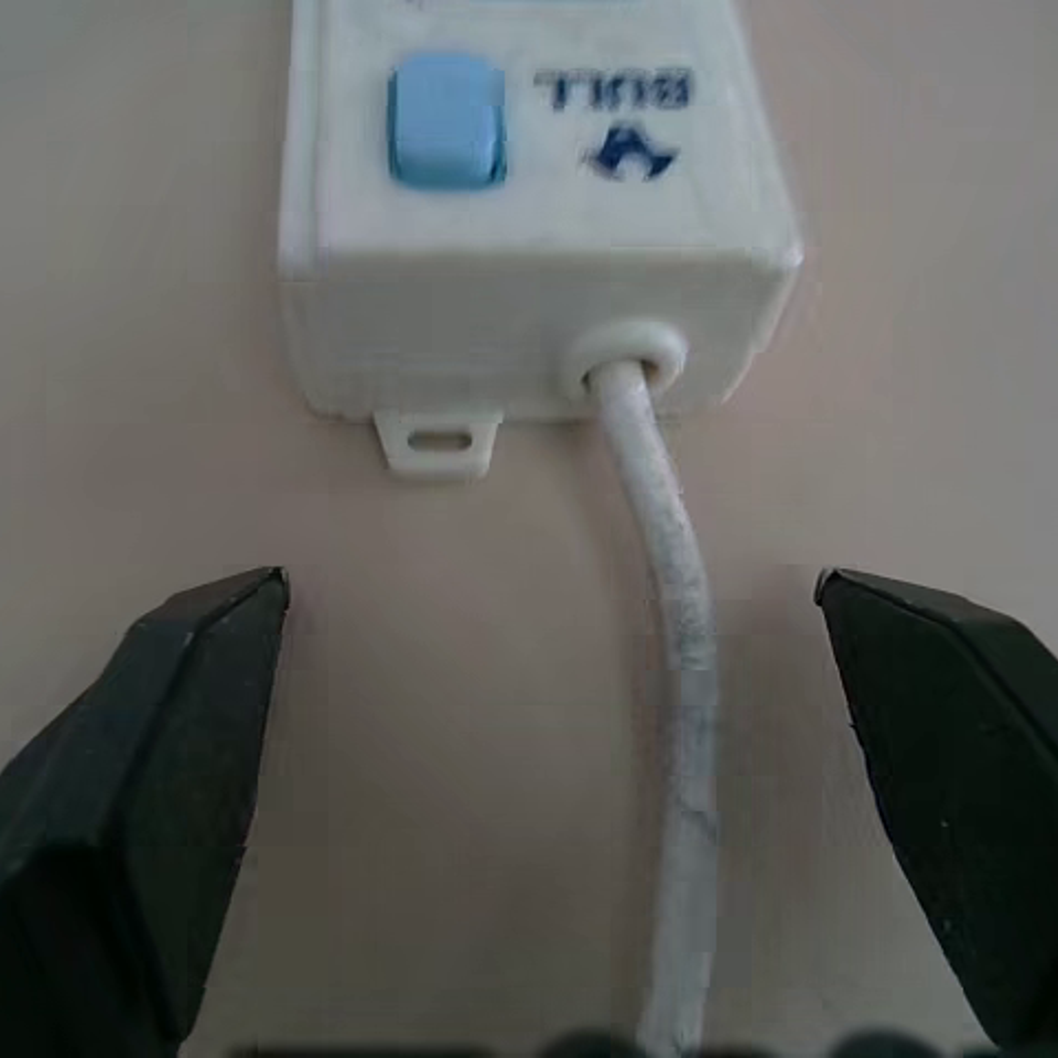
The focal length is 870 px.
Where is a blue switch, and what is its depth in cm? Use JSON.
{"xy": [448, 98], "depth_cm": 9.6}
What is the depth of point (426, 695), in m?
0.101
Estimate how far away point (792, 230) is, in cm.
9.4
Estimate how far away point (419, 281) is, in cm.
9.4
